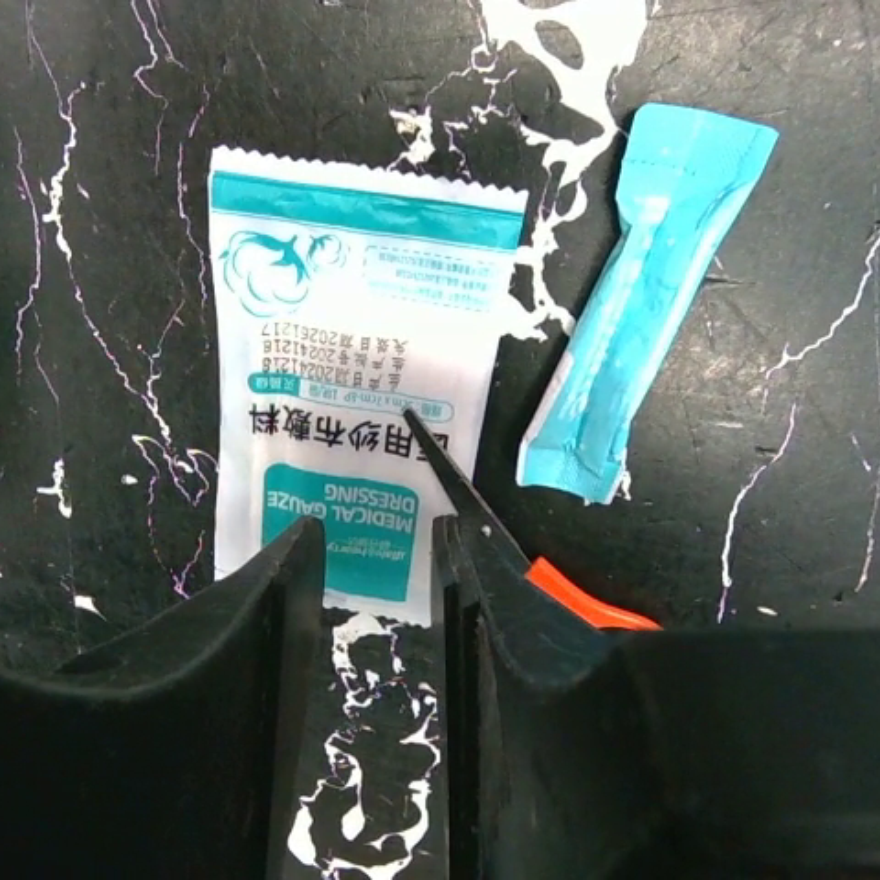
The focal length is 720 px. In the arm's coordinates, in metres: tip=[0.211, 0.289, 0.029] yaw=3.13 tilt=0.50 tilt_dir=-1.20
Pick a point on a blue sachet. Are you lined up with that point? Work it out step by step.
Blue sachet: pixel (644, 303)
Where the gripper would land: (390, 496)
Gap right in the image ~ 0.048 m
Gap up in the image ~ 0.047 m
Image right, in the arm's axes = (cos(yaw), sin(yaw)) = (cos(3.13), sin(3.13)) = (-1.000, 0.012)
Image up, in the arm's axes = (-sin(yaw), cos(yaw)) = (-0.012, -1.000)
Move = gap right * image right + gap up * image up = 0.048 * (-1.000, 0.012) + 0.047 * (-0.012, -1.000) = (-0.049, -0.046) m
Goal = tip + move = (0.211, 0.289) + (-0.049, -0.046) = (0.162, 0.243) m
Distance to move = sqrt((-0.049)**2 + (-0.046)**2) = 0.067 m
Lined up (within 0.02 m)? 0.067 >= 0.02, so no
